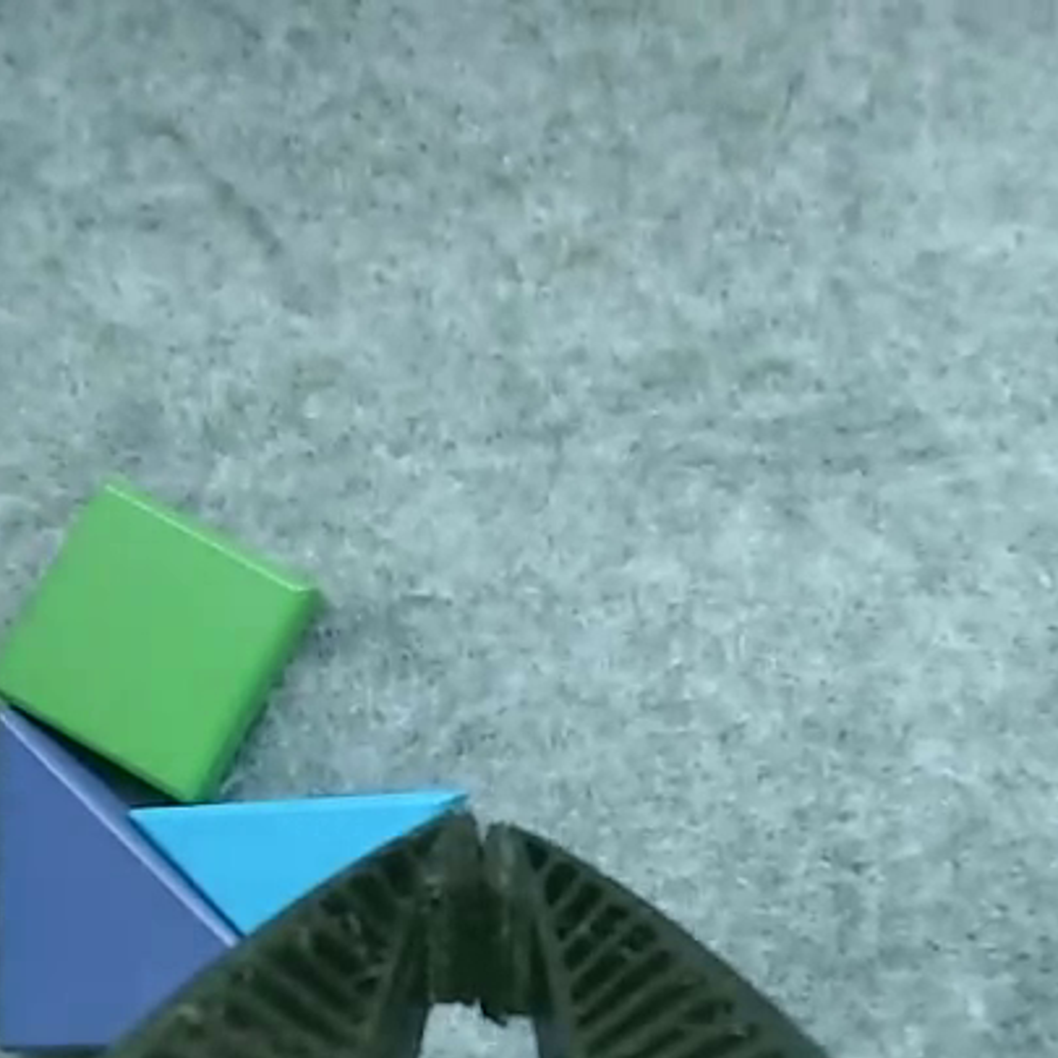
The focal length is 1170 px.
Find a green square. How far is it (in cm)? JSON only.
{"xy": [155, 636], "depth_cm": 16.6}
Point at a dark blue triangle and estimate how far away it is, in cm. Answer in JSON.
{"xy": [71, 902], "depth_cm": 16.1}
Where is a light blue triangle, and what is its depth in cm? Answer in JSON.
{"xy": [306, 842], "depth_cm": 16.0}
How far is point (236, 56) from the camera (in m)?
0.187
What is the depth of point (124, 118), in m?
0.186
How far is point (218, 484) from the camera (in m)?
0.178
